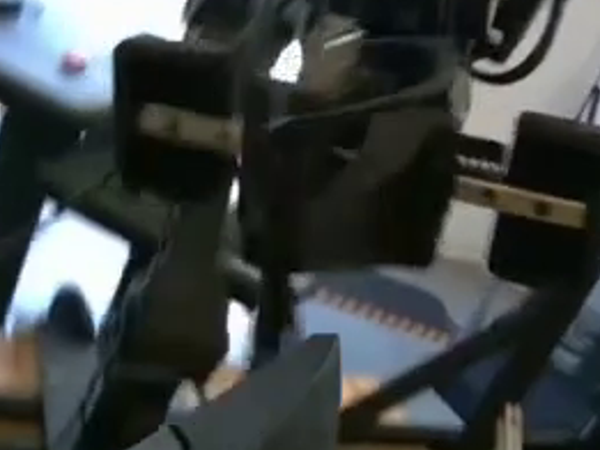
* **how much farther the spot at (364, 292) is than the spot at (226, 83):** 298.0 cm
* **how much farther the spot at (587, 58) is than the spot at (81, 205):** 282.2 cm
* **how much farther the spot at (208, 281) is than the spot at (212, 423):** 51.8 cm
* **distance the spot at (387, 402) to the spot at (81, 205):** 45.9 cm
